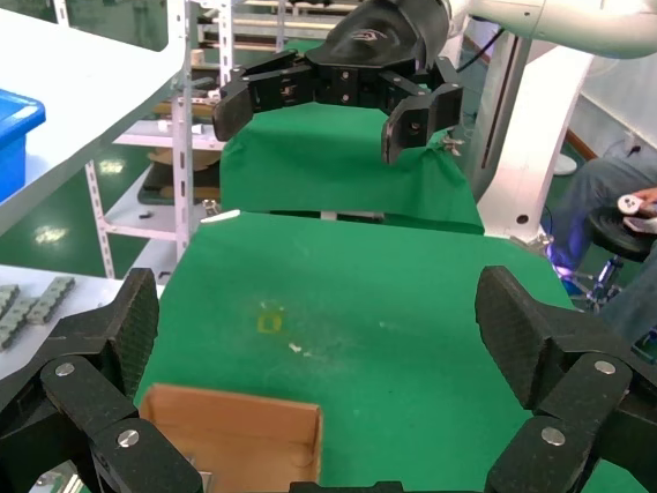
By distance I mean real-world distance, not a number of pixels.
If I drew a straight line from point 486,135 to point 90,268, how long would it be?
166.9 cm
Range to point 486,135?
189.7 cm
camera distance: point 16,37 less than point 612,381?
no
